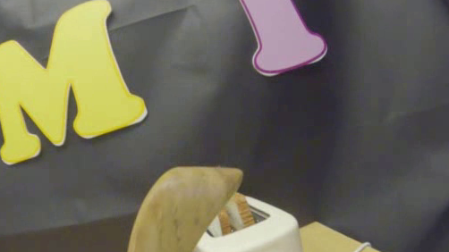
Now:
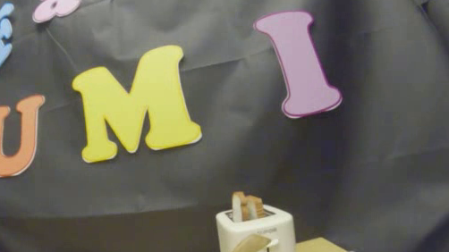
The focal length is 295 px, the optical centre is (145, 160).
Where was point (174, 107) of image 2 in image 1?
[106, 78]
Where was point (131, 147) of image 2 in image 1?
[58, 139]
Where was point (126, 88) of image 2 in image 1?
[42, 62]
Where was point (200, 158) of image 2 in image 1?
[150, 142]
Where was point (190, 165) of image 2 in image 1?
[139, 153]
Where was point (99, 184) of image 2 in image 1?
[27, 191]
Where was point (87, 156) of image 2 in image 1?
[6, 157]
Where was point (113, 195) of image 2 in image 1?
[46, 202]
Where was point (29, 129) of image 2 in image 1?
out of view
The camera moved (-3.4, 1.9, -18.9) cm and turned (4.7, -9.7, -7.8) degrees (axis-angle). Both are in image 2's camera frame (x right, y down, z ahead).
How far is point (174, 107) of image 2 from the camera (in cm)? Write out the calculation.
In image 1: (106, 78)
Lens distortion: too large to triangulate
Depth ~ 75.3 cm
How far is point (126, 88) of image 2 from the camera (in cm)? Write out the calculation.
In image 1: (42, 62)
Lens distortion: too large to triangulate
Depth ~ 81.9 cm
